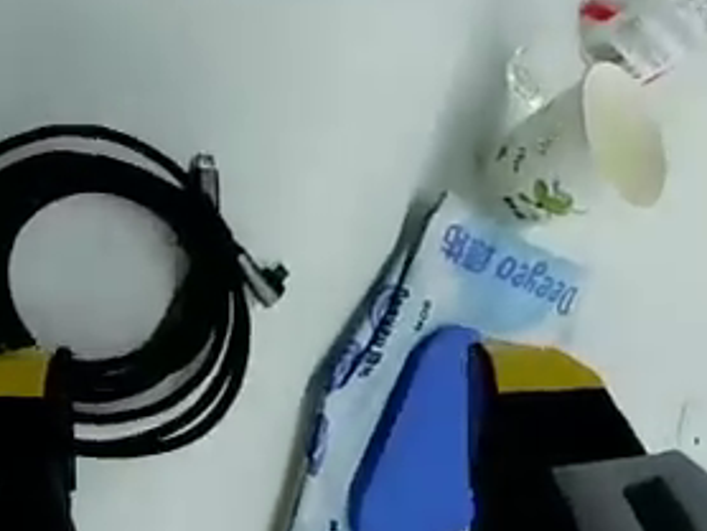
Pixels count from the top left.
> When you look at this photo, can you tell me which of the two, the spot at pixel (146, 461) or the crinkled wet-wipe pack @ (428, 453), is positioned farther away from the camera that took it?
the crinkled wet-wipe pack @ (428, 453)
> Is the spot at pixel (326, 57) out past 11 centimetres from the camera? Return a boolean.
true
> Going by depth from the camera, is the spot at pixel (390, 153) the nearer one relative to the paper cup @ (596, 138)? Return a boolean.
false
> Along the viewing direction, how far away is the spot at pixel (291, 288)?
approx. 22.0 centimetres
